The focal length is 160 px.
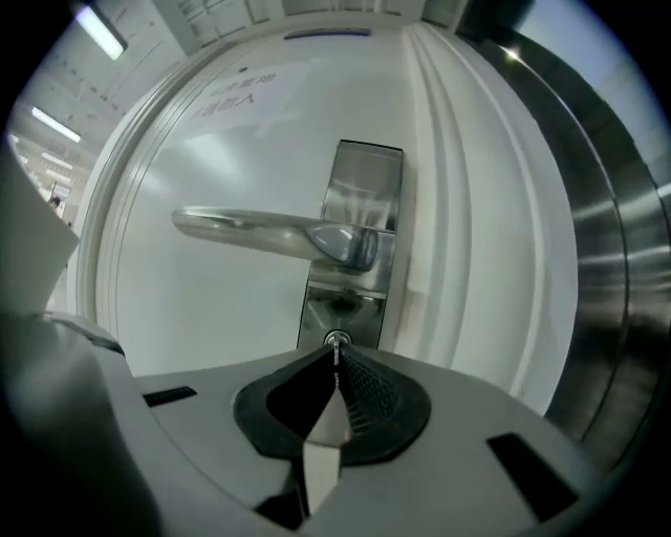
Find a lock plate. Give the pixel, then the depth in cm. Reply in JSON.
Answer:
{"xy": [363, 282], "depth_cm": 11.9}

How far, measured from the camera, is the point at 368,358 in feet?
0.290

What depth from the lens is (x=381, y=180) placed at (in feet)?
0.435

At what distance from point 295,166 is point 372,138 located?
90mm

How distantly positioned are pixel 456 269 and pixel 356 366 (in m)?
0.094

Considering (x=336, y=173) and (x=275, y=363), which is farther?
(x=336, y=173)

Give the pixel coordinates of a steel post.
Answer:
[618,294]

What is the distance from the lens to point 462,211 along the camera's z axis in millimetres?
99

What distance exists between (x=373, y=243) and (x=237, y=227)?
0.227 feet

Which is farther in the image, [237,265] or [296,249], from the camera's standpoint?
[237,265]

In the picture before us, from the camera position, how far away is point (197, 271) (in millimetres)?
144

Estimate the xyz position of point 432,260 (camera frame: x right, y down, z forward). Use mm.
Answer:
(66, -5, 101)

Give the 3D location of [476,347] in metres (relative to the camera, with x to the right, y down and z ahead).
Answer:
(0.099, 0.057, 0.083)

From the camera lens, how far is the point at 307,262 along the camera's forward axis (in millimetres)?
137

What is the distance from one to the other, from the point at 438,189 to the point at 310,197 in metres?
0.112

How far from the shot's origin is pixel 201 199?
15.2 cm

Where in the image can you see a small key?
(337, 343)

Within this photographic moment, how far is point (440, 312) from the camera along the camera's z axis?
0.096 meters

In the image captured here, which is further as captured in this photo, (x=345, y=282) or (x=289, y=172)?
(x=289, y=172)

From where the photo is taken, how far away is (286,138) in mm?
151
